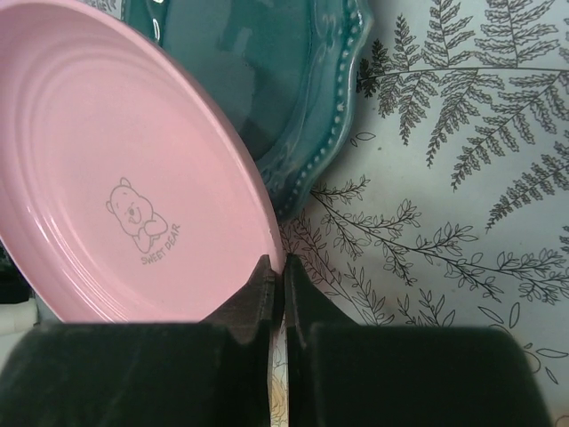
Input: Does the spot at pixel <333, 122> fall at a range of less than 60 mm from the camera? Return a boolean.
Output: False
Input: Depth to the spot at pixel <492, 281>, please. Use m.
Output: About 0.122 m
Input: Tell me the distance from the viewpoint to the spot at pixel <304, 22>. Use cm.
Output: About 15.2 cm
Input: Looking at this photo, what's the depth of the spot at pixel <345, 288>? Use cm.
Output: About 16.9 cm
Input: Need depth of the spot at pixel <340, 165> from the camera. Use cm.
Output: About 16.1 cm
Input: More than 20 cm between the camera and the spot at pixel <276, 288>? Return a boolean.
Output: False
